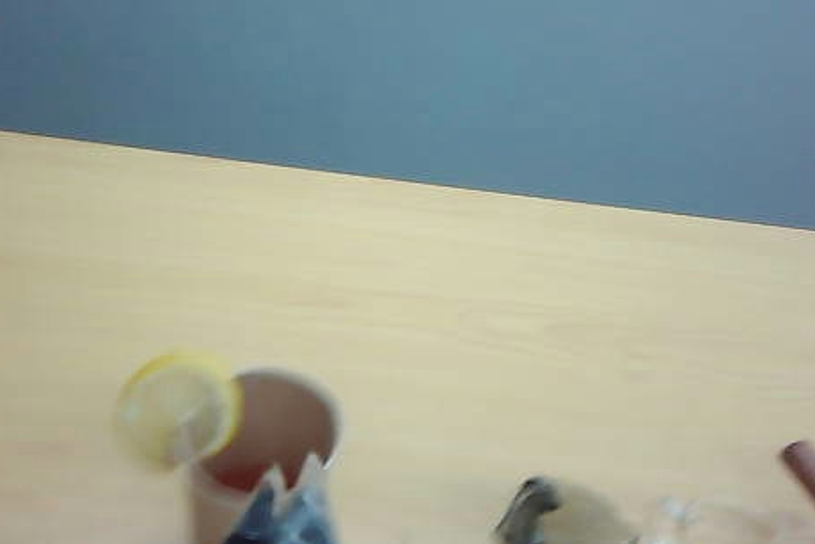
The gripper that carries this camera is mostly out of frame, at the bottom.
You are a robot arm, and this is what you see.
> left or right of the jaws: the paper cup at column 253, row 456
That's left.
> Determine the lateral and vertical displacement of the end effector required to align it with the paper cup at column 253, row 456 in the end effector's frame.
Move 4.6 cm to the left and 22.7 cm down.
